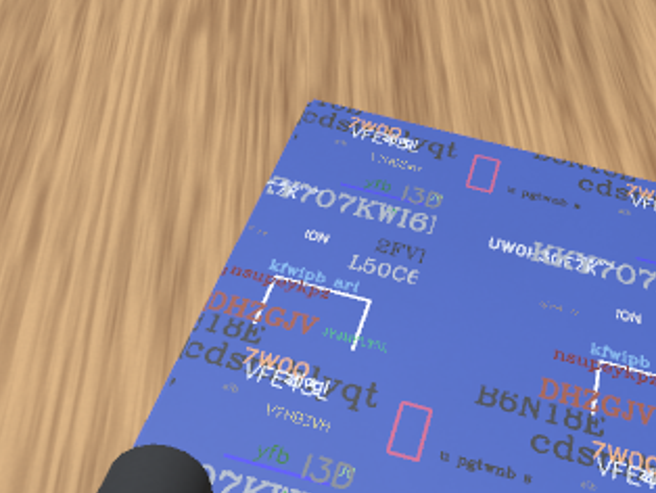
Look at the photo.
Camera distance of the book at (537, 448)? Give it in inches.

4.6 in.

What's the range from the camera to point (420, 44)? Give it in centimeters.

21.2 cm.

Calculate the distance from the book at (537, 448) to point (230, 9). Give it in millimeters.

145 mm.

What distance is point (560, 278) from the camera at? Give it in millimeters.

135 mm.

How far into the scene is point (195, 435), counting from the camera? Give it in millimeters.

119 mm.

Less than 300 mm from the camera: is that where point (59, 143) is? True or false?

True.

